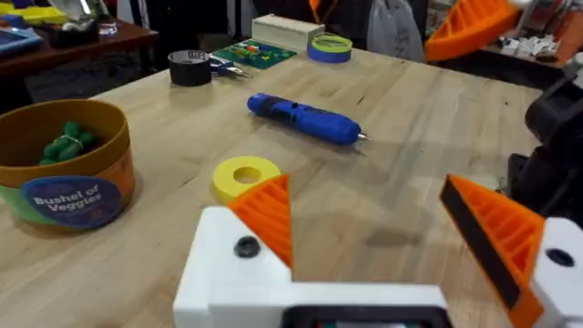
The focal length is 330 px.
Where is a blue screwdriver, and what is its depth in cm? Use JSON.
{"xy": [331, 127], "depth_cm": 51.6}
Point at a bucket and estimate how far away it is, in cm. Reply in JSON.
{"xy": [71, 194], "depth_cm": 31.6}
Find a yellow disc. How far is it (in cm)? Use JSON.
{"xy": [241, 172], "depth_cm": 44.9}
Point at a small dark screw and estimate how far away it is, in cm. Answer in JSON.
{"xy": [248, 249], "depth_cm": 12.6}
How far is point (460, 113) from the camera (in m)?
0.66
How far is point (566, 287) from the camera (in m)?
0.13
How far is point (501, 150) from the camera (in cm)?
55.4
